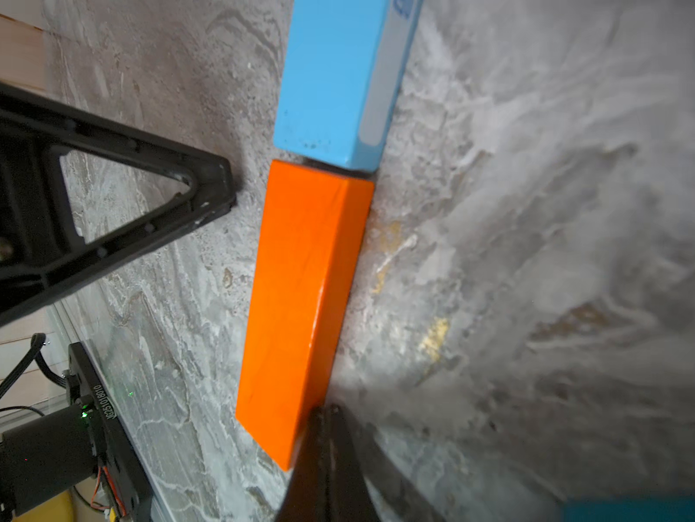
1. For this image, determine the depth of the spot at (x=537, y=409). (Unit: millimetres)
Around 64 mm.
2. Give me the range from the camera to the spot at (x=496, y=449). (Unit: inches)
About 2.8 in from the camera.
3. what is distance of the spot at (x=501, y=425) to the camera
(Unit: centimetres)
I'd estimate 6.9 cm.
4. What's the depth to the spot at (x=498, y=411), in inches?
2.7 in or so.
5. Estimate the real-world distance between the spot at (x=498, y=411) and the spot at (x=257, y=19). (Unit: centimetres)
My estimate is 13.1 cm.
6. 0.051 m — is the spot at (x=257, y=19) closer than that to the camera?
No.
